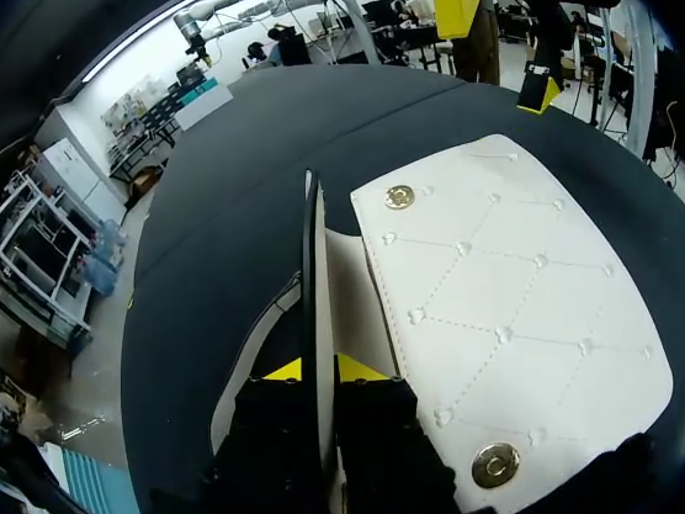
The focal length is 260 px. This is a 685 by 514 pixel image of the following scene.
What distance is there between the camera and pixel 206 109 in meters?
1.069

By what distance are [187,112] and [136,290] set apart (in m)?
1.222

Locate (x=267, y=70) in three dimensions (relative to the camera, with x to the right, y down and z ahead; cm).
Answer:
(-50.3, -133.4, 145.9)

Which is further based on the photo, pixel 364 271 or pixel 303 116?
pixel 303 116

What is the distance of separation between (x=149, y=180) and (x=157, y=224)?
15.162 feet

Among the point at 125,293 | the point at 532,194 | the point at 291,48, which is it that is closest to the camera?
the point at 532,194

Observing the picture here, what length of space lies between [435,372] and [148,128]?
17.493 feet

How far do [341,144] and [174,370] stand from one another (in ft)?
1.103

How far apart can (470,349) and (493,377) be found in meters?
0.022

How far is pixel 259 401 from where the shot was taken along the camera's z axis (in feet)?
0.241

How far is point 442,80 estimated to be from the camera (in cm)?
39.8

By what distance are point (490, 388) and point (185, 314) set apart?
27.7 cm

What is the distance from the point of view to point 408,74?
1.530 ft

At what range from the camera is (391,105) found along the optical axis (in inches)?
14.65

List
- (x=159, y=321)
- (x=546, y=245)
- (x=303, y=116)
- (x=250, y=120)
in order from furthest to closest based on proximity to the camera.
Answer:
(x=250, y=120) → (x=303, y=116) → (x=159, y=321) → (x=546, y=245)

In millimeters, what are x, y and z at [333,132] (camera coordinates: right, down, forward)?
(-12, -189, 366)

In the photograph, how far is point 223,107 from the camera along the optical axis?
989 mm

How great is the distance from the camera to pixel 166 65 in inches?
114.35

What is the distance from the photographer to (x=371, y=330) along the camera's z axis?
15.5 cm

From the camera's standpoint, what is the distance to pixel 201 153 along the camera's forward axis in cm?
59.2

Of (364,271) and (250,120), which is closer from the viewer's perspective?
(364,271)

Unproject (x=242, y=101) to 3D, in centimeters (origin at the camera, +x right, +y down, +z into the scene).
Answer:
(-40.4, -65.0, 88.7)

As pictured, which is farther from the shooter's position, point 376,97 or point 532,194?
point 376,97
